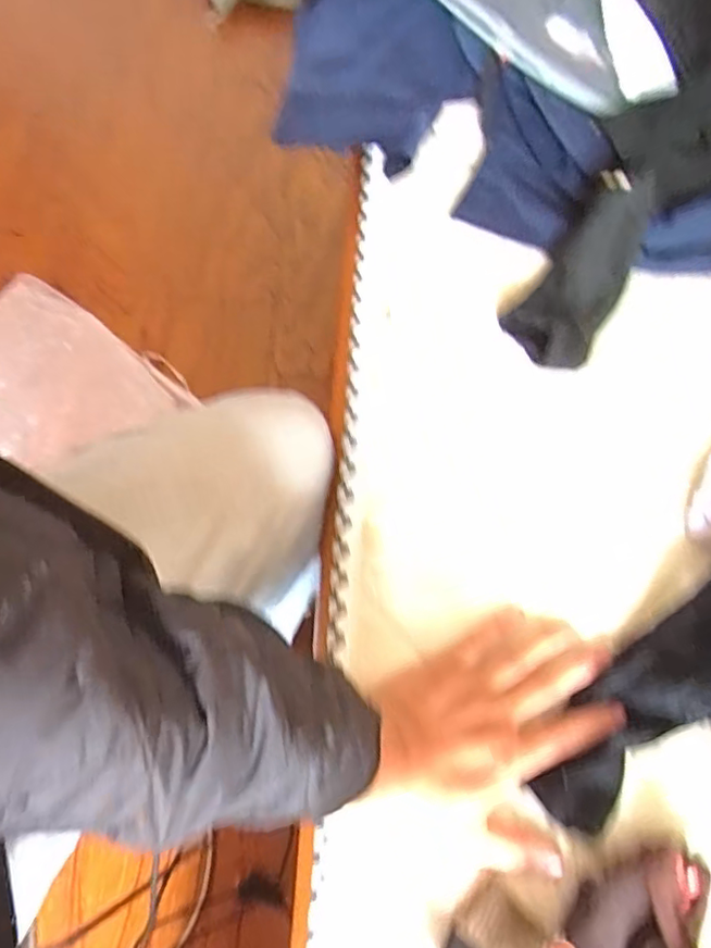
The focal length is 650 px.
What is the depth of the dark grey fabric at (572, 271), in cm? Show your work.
Opposite edges: (653, 176), (526, 354)
True size ≈ 16.1 cm
Size in pixels = √((653 − 526)² + (354 − 176)²) = 219 px
Depth = focal length × true size ÷ size in pixels = 650 × 16.1 ÷ 219 = 47.8 cm
